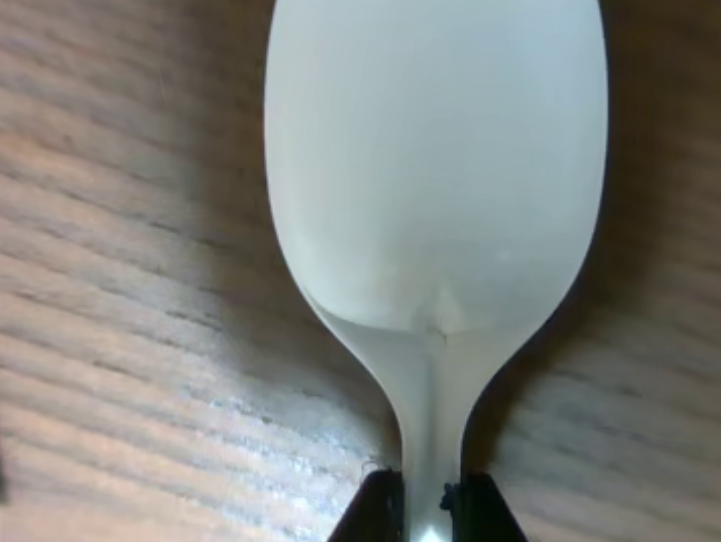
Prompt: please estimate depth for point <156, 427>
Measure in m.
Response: roughly 0.103 m

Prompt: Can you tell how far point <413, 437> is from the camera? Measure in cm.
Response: roughly 9.3 cm

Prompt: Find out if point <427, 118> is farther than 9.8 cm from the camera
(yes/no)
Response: no

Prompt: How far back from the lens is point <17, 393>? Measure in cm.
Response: roughly 10.3 cm

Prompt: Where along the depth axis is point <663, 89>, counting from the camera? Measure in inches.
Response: roughly 2.7 in

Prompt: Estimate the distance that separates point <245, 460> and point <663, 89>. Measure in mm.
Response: roughly 78 mm

